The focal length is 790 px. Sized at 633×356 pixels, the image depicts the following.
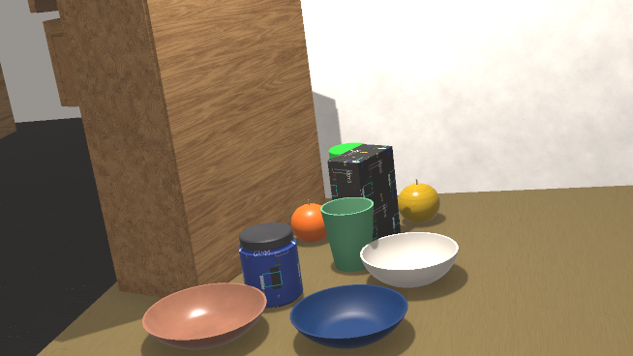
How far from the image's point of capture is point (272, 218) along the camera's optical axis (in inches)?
53.16

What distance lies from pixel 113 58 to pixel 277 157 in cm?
35.3

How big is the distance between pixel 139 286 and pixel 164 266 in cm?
7.2

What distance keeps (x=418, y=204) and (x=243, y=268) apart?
1.205 feet

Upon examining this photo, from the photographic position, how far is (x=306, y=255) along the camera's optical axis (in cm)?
131.4

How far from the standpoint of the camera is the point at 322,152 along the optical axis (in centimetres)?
176.6

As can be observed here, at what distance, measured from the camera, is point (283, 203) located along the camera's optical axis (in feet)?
4.523

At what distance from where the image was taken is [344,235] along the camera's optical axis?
1202 millimetres

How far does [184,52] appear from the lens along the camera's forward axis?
113.3 centimetres

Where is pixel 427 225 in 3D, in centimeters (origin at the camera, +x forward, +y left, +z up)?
(137.9, -19.2, -8.3)

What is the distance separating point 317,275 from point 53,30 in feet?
1.804

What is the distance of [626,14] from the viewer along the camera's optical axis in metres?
1.539

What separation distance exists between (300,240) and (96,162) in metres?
0.386

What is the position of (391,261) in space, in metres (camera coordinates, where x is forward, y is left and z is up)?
(1.215, -0.115, -0.129)

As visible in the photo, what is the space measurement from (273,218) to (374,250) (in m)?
0.220

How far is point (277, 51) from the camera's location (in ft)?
4.415

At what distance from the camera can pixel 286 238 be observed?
3.678 feet

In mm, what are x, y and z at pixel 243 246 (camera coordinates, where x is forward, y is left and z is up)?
(1125, 104, -98)
